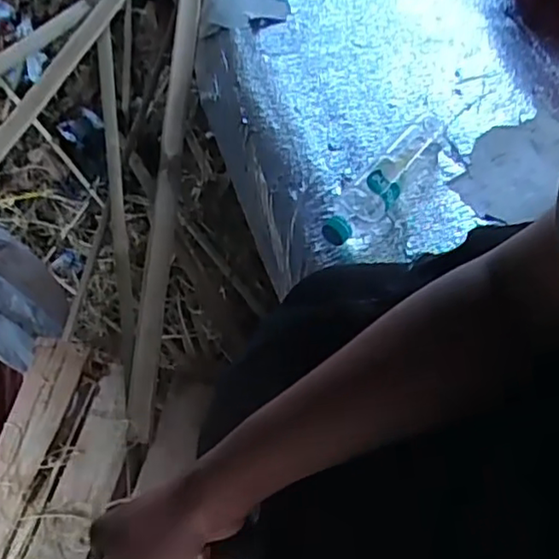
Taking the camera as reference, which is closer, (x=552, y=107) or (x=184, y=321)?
(x=552, y=107)

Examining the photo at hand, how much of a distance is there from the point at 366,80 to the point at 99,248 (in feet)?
2.850

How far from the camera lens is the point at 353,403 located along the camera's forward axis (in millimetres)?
419

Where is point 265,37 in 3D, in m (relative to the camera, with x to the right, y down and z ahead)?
(-0.015, -0.361, 1.033)

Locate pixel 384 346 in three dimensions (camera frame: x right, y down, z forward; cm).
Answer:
(7.1, 4.6, 42.3)

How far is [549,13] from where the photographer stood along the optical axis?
1.024 metres

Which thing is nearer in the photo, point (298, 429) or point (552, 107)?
point (298, 429)

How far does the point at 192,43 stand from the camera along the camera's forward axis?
42.84 inches

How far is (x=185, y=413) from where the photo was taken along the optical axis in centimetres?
87.6

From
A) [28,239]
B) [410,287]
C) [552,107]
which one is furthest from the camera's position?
[28,239]

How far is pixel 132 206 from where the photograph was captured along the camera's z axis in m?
1.665

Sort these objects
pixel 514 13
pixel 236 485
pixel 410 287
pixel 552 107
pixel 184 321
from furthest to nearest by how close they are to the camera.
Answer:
pixel 184 321
pixel 514 13
pixel 552 107
pixel 410 287
pixel 236 485

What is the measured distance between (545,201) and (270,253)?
33.9 cm

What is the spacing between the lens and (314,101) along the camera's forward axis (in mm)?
925

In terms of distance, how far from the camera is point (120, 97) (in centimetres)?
184.4

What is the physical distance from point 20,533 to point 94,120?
1226 mm

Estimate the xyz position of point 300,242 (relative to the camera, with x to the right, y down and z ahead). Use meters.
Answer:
(0.028, -0.043, 0.795)

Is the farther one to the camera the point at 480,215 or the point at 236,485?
the point at 480,215

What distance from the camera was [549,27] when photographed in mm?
1017

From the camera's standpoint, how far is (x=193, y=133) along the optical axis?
1673 millimetres

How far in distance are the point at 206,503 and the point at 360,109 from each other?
652mm

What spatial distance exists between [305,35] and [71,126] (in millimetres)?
965

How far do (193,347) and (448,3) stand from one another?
763 mm
